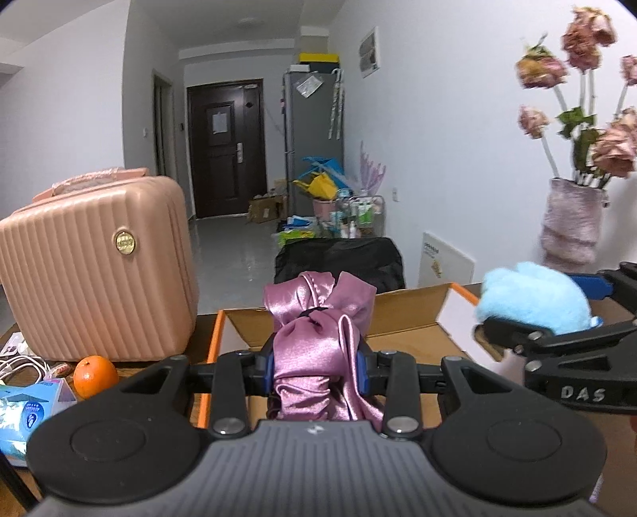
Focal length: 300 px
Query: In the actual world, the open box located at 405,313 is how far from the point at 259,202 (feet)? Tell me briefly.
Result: My estimate is 12.4 ft.
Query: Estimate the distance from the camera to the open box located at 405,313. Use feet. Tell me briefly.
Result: 1.3 ft, roughly.
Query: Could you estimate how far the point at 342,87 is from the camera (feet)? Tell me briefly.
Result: The depth is 8.1 ft.
